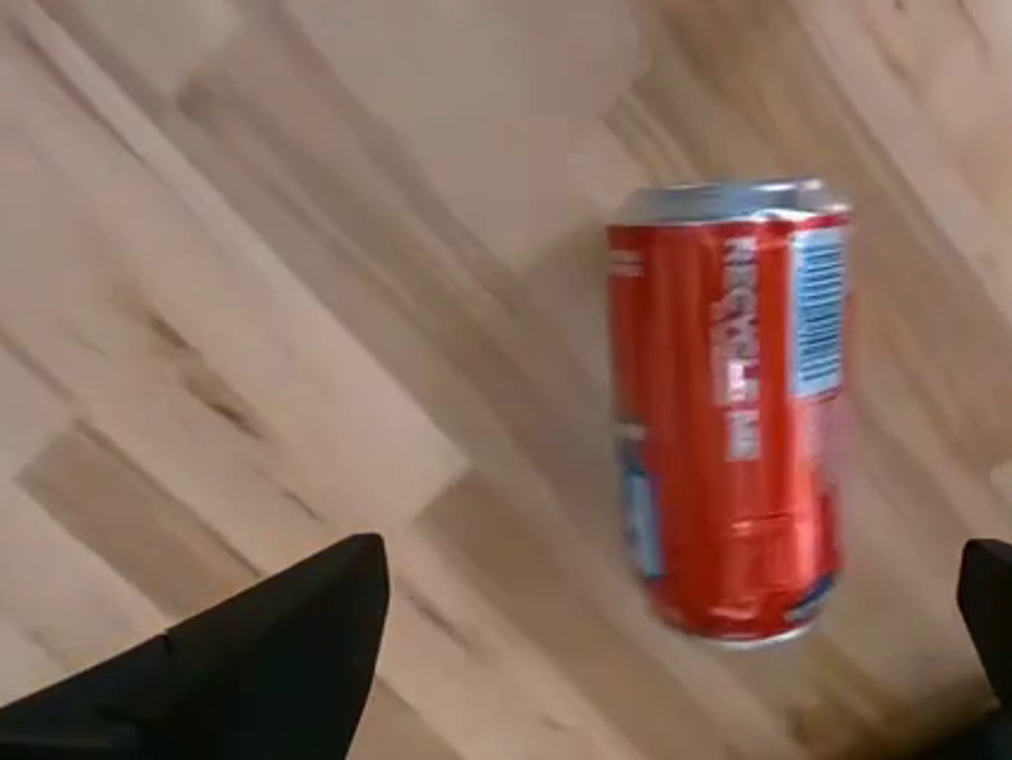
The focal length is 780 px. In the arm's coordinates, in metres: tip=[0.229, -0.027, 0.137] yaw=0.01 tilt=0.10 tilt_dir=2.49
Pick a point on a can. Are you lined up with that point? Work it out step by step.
Can: at (731, 299)
Where the gripper would land: (692, 402)
Error right in the picture ~ 0.008 m
Error up in the picture ~ 0.026 m
Picture right, in the arm's axes = (cos(yaw), sin(yaw)) = (cos(0.01), sin(0.01)) = (1.000, 0.010)
Picture up, in the arm's axes = (-sin(yaw), cos(yaw)) = (-0.010, 1.000)
Move = error right * picture right + error up * picture up = 0.008 * (1.000, 0.010) + 0.026 * (-0.010, 1.000) = (0.008, 0.026) m
New position = tip + move = (0.229, -0.027) + (0.008, 0.026) = (0.237, -0.001) m
Length of the move = sqrt(0.008**2 + 0.026**2) = 0.027 m
Lined up (within 0.02 m)? 0.027 >= 0.02, so no
